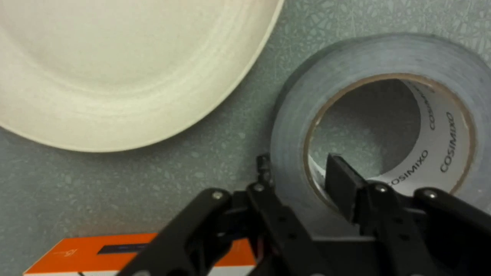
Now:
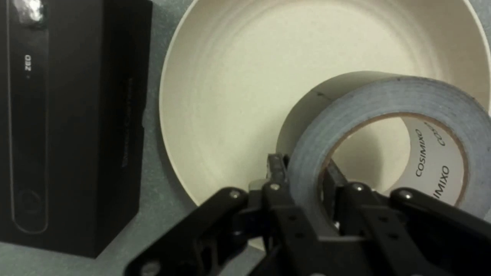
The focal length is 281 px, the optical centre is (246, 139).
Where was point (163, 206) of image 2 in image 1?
out of view
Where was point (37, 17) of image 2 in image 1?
out of view
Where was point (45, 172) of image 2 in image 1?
out of view
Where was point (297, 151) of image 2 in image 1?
moved
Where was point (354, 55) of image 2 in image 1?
out of view
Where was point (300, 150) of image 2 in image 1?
moved
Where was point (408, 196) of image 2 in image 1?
on the gripper
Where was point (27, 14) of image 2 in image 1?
out of view
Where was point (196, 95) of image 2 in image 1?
out of view
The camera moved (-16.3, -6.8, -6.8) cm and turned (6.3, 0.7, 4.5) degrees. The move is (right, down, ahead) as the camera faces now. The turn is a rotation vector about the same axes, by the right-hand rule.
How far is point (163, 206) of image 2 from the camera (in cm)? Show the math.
Match in image 1: out of view, so can't triangulate
Depth ~ 28.5 cm
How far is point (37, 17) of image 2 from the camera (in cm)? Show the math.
Match in image 1: out of view, so can't triangulate
Depth ~ 17.4 cm
